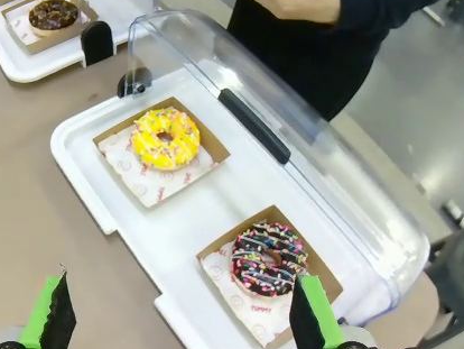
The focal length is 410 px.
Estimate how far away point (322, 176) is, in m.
0.366
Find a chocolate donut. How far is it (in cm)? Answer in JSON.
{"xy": [268, 254], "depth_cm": 48.5}
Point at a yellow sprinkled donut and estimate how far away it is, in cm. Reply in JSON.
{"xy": [166, 136], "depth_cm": 56.9}
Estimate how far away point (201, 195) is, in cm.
54.6
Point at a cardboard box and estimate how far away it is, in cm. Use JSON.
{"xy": [17, 12], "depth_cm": 69.6}
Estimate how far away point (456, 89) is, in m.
2.150
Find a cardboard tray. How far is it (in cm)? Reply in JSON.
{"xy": [268, 214], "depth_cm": 51.6}
